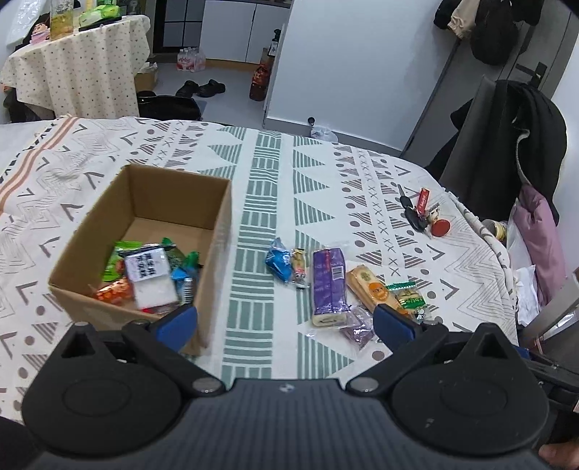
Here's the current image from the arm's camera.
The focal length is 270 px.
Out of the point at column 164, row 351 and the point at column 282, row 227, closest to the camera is the point at column 164, row 351.
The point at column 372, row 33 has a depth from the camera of 107.8 centimetres.
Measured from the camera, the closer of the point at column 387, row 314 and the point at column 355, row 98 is the point at column 387, row 314.
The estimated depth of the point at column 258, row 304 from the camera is 33.6 centimetres.
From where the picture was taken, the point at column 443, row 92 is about 121.5 centimetres away.
